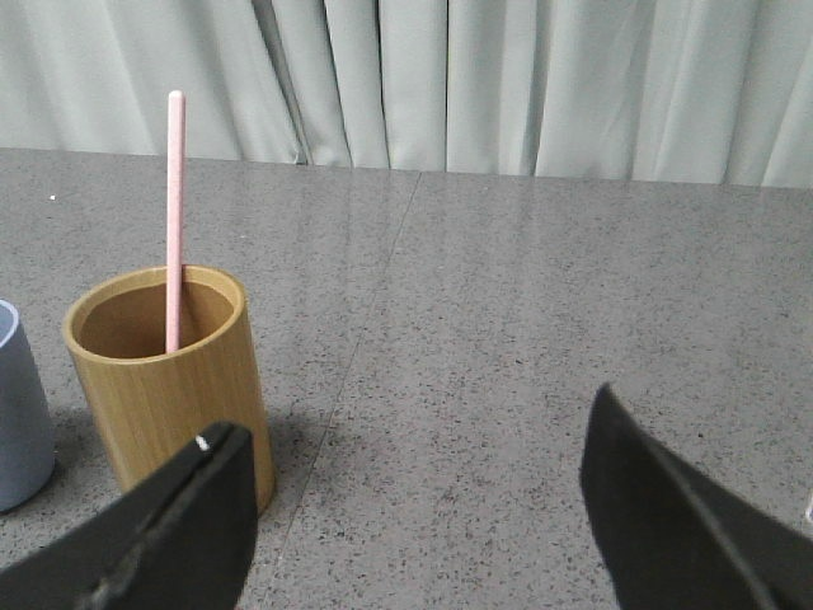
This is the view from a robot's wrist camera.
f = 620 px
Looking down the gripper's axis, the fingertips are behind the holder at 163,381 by 0.144 meters.
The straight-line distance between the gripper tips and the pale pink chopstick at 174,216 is 0.238 meters.
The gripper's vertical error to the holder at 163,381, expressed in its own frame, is 0.063 meters down.
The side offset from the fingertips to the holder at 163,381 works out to 0.108 meters left.
